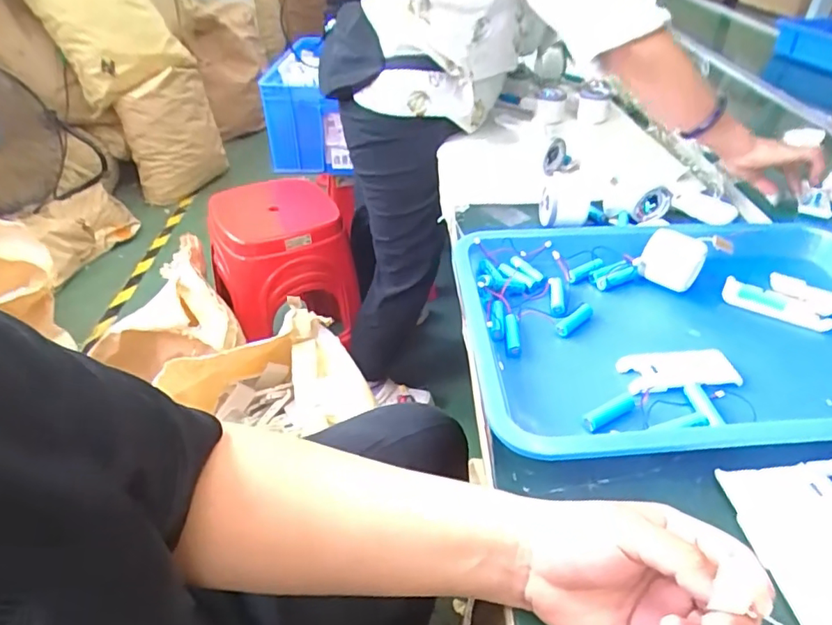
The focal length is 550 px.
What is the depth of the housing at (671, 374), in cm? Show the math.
Edge pixels: (617, 372), (731, 363)
Actual span ≈ 10.7 cm
Span in the image = √((731 - 617)² + (372 - 363)²) = 114 px
Distance from the camera = focal length · actual span / span in the image = 550 · 10.7 / 114 = 51.6 cm
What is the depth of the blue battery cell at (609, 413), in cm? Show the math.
Edge pixels: (584, 427), (633, 396)
Actual span ≈ 5.0 cm
Span in the image = √((633 - 584)² + (427 - 396)²) = 58 px
Distance from the camera = focal length · actual span / span in the image = 550 · 5.0 / 58 = 47.4 cm
